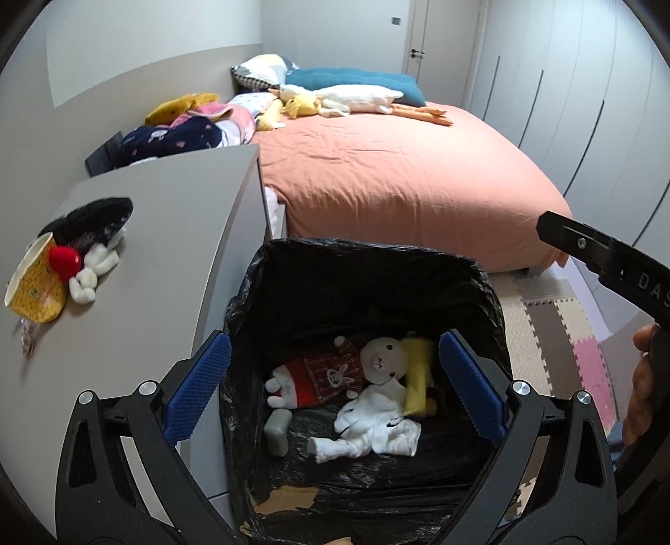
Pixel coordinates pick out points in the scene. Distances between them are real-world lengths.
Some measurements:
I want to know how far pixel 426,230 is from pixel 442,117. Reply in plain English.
Looks like 38.9 inches.

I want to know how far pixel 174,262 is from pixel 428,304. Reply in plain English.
Looks like 14.2 inches.

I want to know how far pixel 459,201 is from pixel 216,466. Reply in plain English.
Looks like 39.0 inches.

